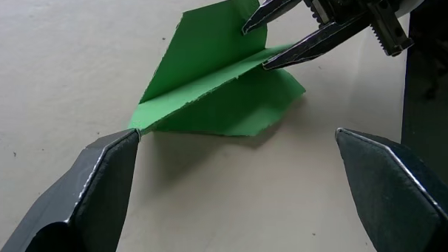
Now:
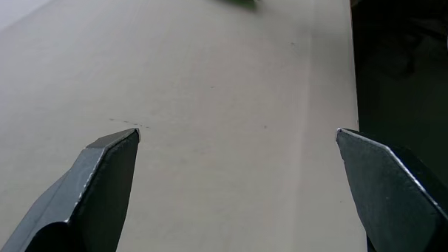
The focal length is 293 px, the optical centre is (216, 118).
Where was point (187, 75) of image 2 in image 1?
hidden
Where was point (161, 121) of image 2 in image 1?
hidden
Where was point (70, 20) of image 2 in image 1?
out of view
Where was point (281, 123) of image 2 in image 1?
[334, 66]
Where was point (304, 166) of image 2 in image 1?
[350, 107]
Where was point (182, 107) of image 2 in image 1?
hidden
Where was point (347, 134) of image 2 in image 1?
on the gripper
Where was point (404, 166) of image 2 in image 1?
on the gripper
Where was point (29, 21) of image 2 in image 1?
out of view
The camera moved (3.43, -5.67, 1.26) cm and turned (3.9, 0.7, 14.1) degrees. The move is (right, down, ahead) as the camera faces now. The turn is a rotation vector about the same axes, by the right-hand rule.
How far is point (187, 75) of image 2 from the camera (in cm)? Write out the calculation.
In image 1: hidden, so can't triangulate
Estimated depth: about 26.6 cm
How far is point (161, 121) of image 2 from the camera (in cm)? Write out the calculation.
In image 1: hidden, so can't triangulate
Estimated depth: about 23.1 cm
